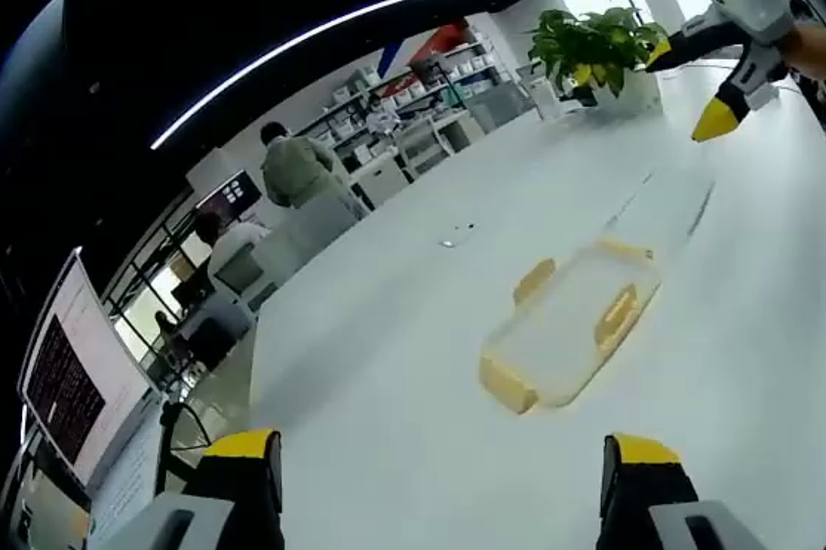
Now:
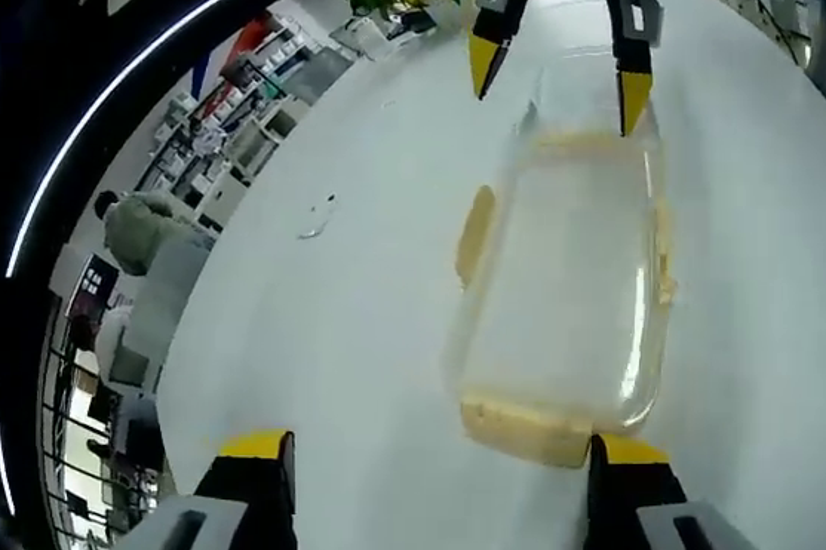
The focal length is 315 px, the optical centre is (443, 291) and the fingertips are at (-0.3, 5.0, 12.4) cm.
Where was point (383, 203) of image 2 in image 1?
[502, 244]
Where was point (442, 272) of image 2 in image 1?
[511, 295]
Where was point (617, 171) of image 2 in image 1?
[633, 276]
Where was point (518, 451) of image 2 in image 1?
[499, 396]
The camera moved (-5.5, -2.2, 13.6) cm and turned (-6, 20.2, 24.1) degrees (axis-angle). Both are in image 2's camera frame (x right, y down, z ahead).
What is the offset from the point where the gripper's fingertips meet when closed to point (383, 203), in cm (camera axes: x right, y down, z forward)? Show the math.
Same point in image 1: (502, 244)
Lens distortion: too large to triangulate
Depth ≈ 29.2 cm
Right of the camera ≈ -5.8 cm
Down from the camera ≈ -8.5 cm
From the fingertips = (right, down, depth) - fingertips = (-5.8, -8.5, 29.2) - (-0.3, 5.0, 12.4) = (-5.5, -13.5, 16.8) cm
Between the fingers? no
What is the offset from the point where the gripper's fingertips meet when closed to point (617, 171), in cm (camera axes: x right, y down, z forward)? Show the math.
Same point in image 1: (633, 276)
Lens distortion: noticeable, but triangulation still works here
Corrected for the turn = (633, 276) rotated by (6, -20.2, -24.1) degrees = (483, 200)
Shift in x = 483 - 617 = -134 px
Pixels from centre = 483 - 443 = 40 px
Depth = (focal length × move right - pixels from centre × move ahead) / shift = (315 × (-5.5) - 40 × 13.6) / (-134) = (-1732.5 - 544) / (-134) = -2276.5 / (-134) = 17.0 cm
Right of the camera ≈ 11.3 cm
Down from the camera ≈ -7.8 cm
From the fingertips = (right, down, depth) - fingertips = (11.3, -7.8, 17.0) - (-0.3, 5.0, 12.4) = (11.6, -12.8, 4.6) cm
Between the fingers? no
